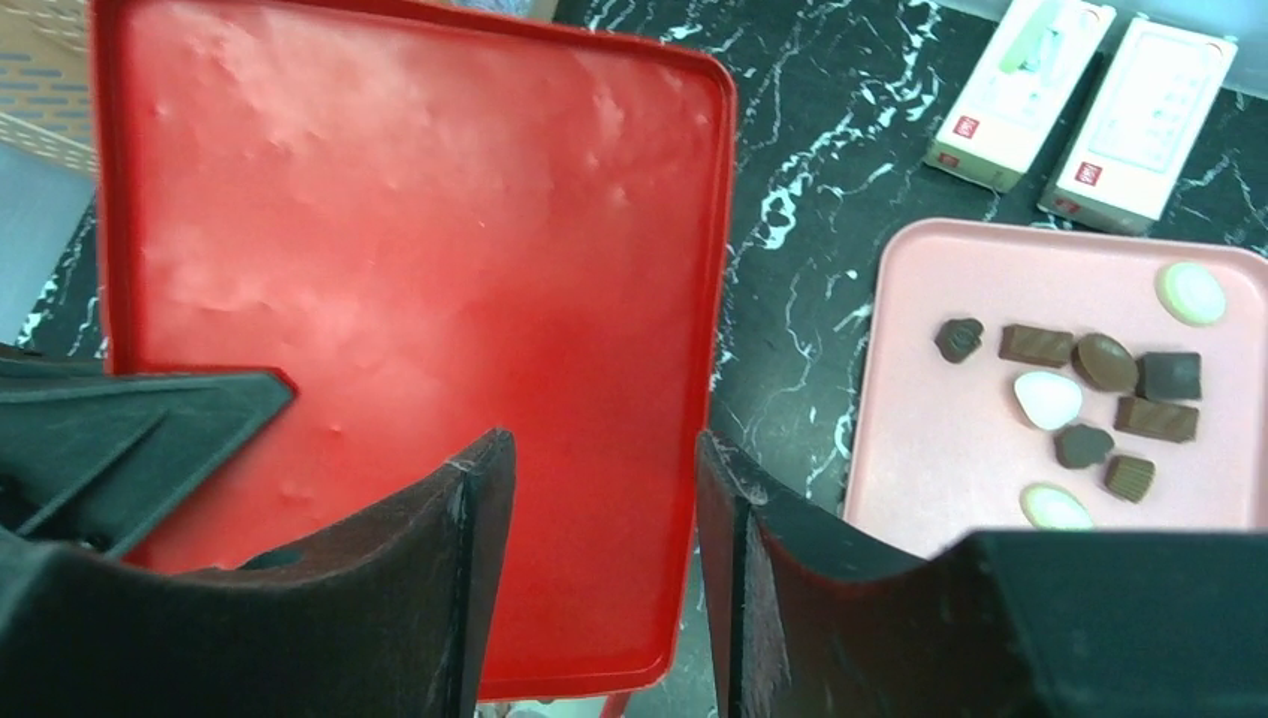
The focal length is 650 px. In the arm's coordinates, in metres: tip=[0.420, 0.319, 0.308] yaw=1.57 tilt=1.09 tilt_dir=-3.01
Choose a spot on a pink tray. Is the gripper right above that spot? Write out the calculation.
Pink tray: at (953, 455)
Spot straight below the gripper: (678, 464)
Gap right in the picture ≈ 0.139 m
Gap up in the picture ≈ 0.011 m
Picture right, in the arm's axes = (cos(yaw), sin(yaw)) = (cos(1.57), sin(1.57)) = (0.001, 1.000)
Picture up, in the arm's axes = (-sin(yaw), cos(yaw)) = (-1.000, 0.001)
Move = gap right × picture right + gap up × picture up = 0.139 × (0.001, 1.000) + 0.011 × (-1.000, 0.001) = (-0.011, 0.139) m
Goal = tip + move = (0.420, 0.319) + (-0.011, 0.139) = (0.409, 0.458) m
Distance to move = √((-0.011)² + 0.139²) = 0.139 m
Lined up (within 0.02 m)? 0.139 ≥ 0.02, so no
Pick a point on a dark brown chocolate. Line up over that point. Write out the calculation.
Dark brown chocolate: at (1155, 419)
Spot straight below the gripper: (678, 464)
Gap right in the picture ≈ 0.243 m
Gap up in the picture ≈ 0.027 m
Picture right, in the arm's axes = (cos(yaw), sin(yaw)) = (cos(1.57), sin(1.57)) = (0.001, 1.000)
Picture up, in the arm's axes = (-sin(yaw), cos(yaw)) = (-1.000, 0.001)
Move = gap right × picture right + gap up × picture up = 0.243 × (0.001, 1.000) + 0.027 × (-1.000, 0.001) = (-0.027, 0.243) m
Goal = tip + move = (0.420, 0.319) + (-0.027, 0.243) = (0.393, 0.562) m
Distance to move = √((-0.027)² + 0.243²) = 0.244 m
Lined up already (within 0.02 m)? 0.244 ≥ 0.02, so no
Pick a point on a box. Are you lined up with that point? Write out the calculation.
Box: at (1111, 186)
Spot straight below the gripper: (678, 464)
Gap right in the picture ≈ 0.229 m
Gap up in the picture ≈ 0.158 m
Picture right, in the arm's axes = (cos(yaw), sin(yaw)) = (cos(1.57), sin(1.57)) = (0.001, 1.000)
Picture up, in the arm's axes = (-sin(yaw), cos(yaw)) = (-1.000, 0.001)
Move = gap right × picture right + gap up × picture up = 0.229 × (0.001, 1.000) + 0.158 × (-1.000, 0.001) = (-0.158, 0.229) m
Goal = tip + move = (0.420, 0.319) + (-0.158, 0.229) = (0.262, 0.548) m
Distance to move = √((-0.158)² + 0.229²) = 0.278 m
Lined up (within 0.02 m)? 0.278 ≥ 0.02, so no
